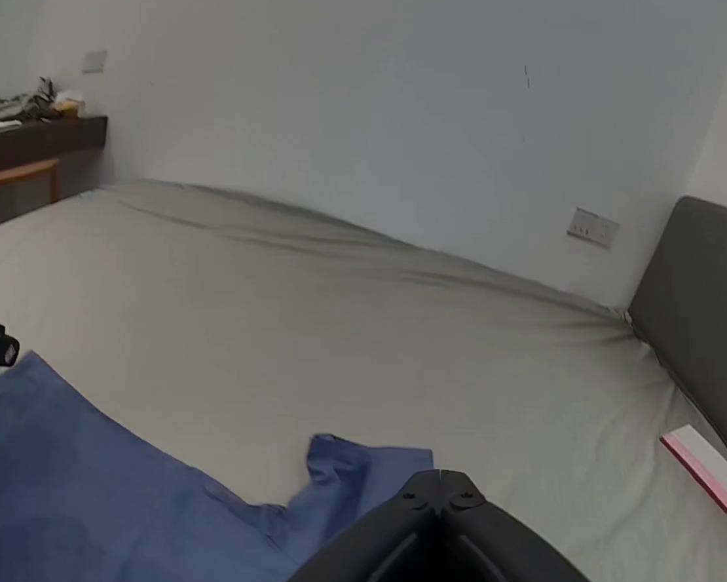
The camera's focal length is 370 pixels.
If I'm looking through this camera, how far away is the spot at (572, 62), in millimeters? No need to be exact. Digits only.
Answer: 910
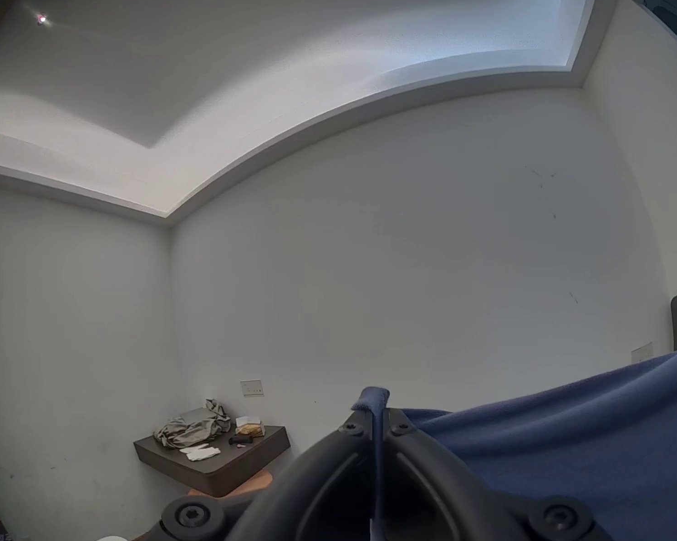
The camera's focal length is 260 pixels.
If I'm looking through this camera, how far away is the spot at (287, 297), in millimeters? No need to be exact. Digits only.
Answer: 1416
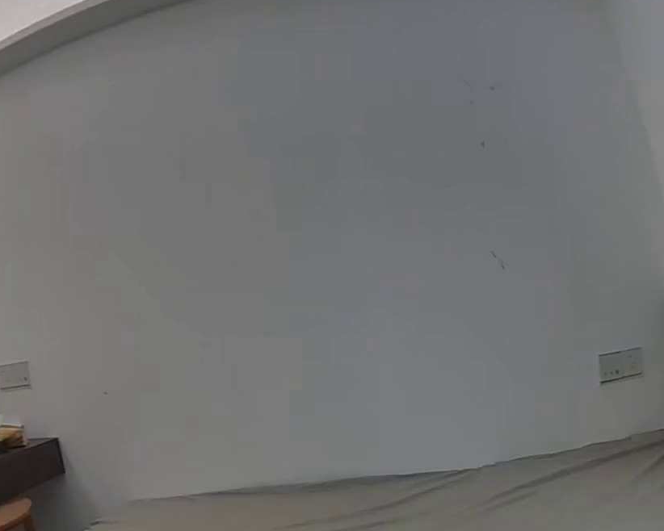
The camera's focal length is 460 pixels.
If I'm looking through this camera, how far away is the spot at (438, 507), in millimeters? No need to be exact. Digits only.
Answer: 1036
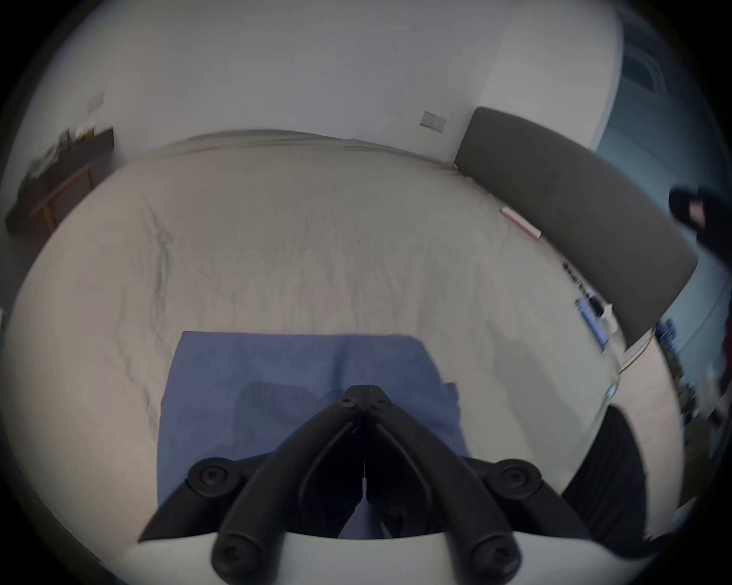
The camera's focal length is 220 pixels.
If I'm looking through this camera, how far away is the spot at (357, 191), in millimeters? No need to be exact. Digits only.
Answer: 496
